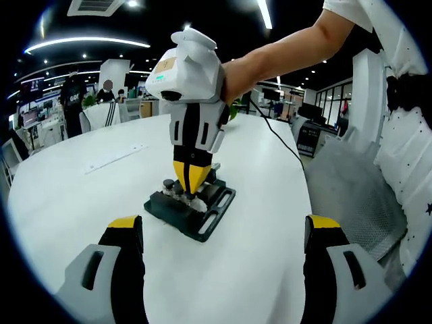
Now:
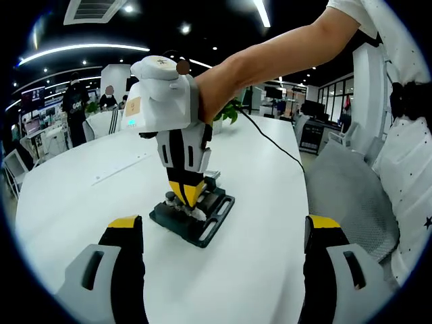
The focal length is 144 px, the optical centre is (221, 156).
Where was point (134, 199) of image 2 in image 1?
[129, 189]
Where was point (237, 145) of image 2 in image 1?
[235, 141]
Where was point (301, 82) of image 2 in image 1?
[299, 85]
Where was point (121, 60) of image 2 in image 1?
[120, 55]
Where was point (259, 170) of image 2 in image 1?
[259, 165]
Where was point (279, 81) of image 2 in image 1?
[277, 83]
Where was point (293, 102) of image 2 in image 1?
[290, 104]
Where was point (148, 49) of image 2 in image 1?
[149, 45]
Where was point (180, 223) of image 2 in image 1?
[178, 214]
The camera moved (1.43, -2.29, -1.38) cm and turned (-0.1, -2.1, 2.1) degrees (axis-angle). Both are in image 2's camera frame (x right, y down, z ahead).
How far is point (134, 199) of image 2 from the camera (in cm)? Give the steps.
Same point in image 1: (129, 189)
Lens distortion: too large to triangulate
Depth ~ 29.6 cm
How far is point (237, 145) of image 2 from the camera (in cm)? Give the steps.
Same point in image 1: (235, 141)
Lens distortion: small
With the camera's turn undone = (235, 141) rotated by (0.1, 2.1, -2.1) degrees = (240, 140)
Shift in y = 140 - 145 = -5 px, too small to triangulate
Depth ~ 69.5 cm
